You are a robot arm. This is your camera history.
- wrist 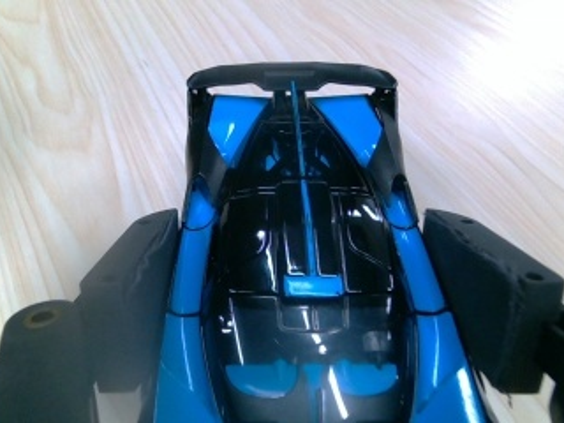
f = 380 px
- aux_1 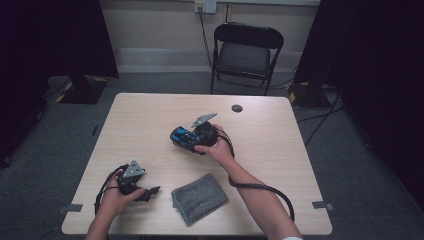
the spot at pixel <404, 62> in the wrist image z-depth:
0.216 m
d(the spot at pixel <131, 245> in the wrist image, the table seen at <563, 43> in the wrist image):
0.262 m
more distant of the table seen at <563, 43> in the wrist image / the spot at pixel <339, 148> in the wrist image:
The table seen at <563, 43> in the wrist image
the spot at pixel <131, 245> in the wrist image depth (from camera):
0.076 m
